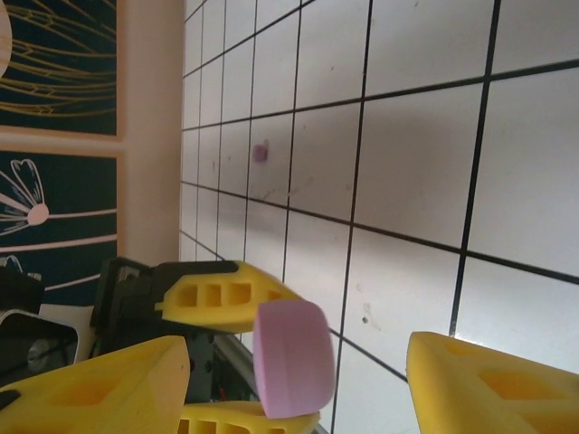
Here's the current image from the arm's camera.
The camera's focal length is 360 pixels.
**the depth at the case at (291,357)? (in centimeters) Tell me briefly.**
From where the picture was taken, the case at (291,357) is about 11.8 centimeters away.

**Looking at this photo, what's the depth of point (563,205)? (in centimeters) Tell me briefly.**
Seen from the camera, point (563,205) lies at a depth of 17.0 centimeters.

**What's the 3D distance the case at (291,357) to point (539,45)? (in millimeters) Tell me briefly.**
The Euclidean distance from the case at (291,357) to point (539,45) measures 190 millimeters.

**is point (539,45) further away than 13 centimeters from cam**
yes

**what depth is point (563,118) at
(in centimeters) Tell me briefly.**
Looking through the camera, point (563,118) is about 16.9 centimeters away.

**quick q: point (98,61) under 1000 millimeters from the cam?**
yes

